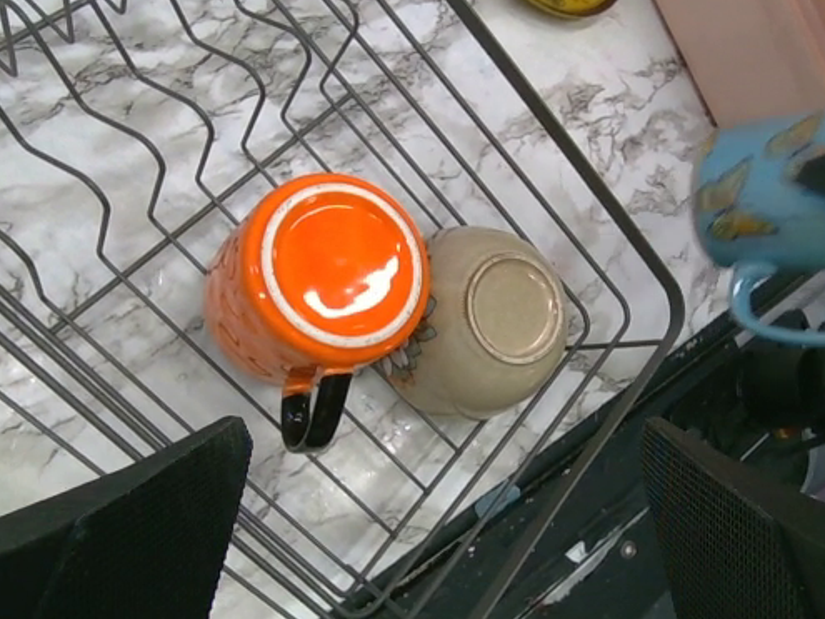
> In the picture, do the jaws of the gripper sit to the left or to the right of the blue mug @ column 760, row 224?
left
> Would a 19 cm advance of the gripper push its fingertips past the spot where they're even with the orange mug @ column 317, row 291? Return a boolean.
true
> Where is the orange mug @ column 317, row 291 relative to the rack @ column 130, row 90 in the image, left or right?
right
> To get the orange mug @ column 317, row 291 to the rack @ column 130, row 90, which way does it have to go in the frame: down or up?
up
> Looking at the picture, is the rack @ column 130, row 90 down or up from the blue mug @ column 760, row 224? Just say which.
up
